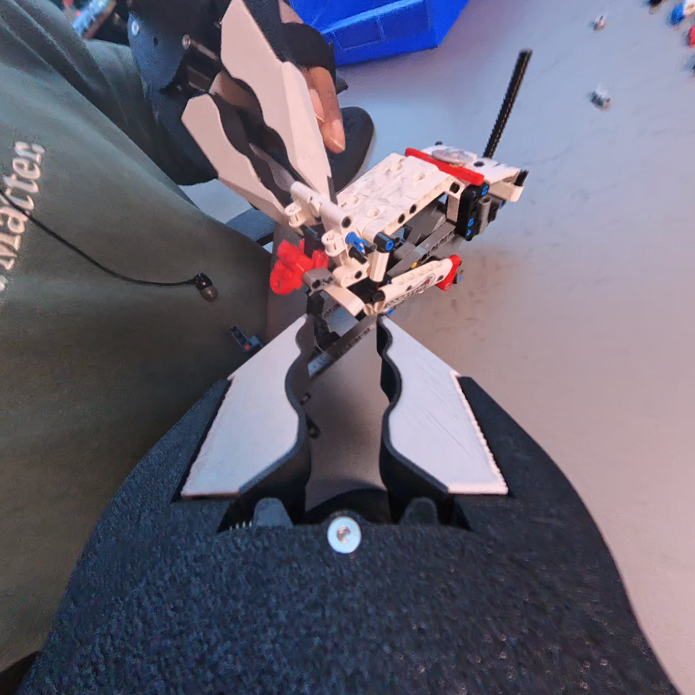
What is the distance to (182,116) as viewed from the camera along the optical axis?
170 millimetres

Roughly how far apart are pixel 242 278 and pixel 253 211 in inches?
11.81

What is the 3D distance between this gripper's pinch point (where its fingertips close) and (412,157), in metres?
0.10

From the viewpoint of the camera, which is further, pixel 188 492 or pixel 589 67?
pixel 589 67

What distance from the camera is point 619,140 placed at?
20.4 centimetres

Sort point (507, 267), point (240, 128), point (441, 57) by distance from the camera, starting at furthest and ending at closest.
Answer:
point (441, 57) > point (507, 267) > point (240, 128)

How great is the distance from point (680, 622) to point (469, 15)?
536 millimetres

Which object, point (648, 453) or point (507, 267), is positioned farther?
point (507, 267)

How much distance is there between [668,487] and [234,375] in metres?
0.20

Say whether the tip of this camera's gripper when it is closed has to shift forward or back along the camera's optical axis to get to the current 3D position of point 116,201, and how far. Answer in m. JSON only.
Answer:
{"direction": "forward", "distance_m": 0.053}

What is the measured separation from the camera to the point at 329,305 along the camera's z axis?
18.2 cm

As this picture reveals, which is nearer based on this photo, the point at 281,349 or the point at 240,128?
the point at 281,349

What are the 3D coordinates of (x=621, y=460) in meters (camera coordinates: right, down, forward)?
(0.138, 0.057, 0.147)

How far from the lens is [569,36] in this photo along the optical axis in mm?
256

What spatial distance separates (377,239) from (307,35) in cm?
12.8

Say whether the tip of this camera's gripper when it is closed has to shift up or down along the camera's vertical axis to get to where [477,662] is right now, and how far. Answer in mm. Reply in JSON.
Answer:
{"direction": "down", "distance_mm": 56}

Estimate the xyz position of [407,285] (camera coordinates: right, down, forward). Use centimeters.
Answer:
(3.3, -3.4, 16.0)

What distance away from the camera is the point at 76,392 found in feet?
0.53

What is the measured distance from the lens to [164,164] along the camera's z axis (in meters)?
0.33

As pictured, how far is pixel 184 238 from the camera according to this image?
0.24m

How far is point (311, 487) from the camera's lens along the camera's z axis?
0.728 feet

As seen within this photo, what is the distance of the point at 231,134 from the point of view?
16.4cm

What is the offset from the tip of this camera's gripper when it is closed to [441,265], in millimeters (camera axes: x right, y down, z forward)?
(55, -34, 19)

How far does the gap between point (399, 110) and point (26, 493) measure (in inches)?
17.55

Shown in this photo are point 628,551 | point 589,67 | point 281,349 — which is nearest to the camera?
point 281,349

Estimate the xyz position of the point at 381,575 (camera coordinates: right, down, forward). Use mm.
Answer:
(5, 37, 47)

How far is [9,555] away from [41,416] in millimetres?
66
